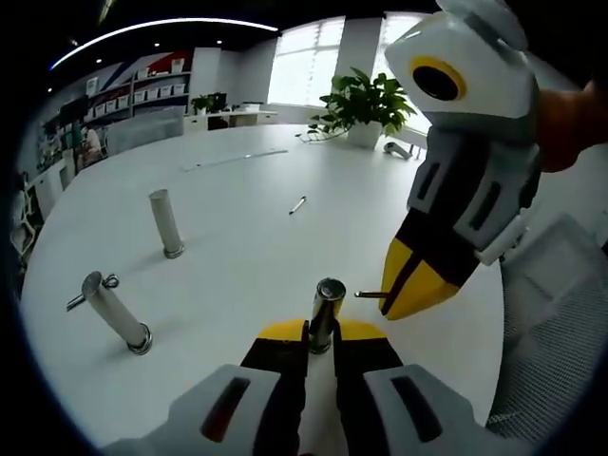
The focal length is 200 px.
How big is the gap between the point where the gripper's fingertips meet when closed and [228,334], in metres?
0.067

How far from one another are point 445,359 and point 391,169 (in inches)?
21.80

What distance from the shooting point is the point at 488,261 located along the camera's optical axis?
68 mm

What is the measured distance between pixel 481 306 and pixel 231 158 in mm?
550

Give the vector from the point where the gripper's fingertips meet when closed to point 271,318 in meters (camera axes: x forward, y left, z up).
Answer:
(0.020, 0.038, -0.006)

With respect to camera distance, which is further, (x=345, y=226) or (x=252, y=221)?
(x=345, y=226)

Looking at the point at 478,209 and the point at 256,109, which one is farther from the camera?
the point at 256,109

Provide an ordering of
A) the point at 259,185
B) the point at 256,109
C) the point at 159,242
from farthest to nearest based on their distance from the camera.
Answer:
the point at 256,109 > the point at 259,185 > the point at 159,242

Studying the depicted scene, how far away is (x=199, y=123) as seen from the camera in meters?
2.048

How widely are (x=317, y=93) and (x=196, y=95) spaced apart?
302.9cm

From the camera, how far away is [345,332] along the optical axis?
0.088 m

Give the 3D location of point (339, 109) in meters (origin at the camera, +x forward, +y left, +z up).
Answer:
(0.684, -0.087, 0.482)

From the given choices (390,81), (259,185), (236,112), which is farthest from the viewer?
(236,112)

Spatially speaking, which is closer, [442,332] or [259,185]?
[442,332]

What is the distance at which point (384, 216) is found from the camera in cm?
29.7

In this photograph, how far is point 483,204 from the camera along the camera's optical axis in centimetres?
7.2

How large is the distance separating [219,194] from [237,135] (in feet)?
1.910

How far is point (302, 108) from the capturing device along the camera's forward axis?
9.874 feet

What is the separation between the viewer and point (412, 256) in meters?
0.105

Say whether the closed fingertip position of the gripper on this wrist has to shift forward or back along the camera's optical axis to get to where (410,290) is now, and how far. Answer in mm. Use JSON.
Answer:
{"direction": "back", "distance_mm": 17}

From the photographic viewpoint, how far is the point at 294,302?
152mm

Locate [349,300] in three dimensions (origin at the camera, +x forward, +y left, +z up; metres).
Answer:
(0.160, -0.027, -0.058)

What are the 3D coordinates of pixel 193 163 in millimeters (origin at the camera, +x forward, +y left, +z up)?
(384, 290, 159)

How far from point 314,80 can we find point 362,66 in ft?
3.188

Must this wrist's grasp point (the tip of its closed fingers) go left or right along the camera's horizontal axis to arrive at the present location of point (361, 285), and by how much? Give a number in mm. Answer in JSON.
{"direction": "right", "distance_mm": 37}

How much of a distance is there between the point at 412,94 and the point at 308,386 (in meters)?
0.184

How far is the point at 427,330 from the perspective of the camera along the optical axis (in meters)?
0.140
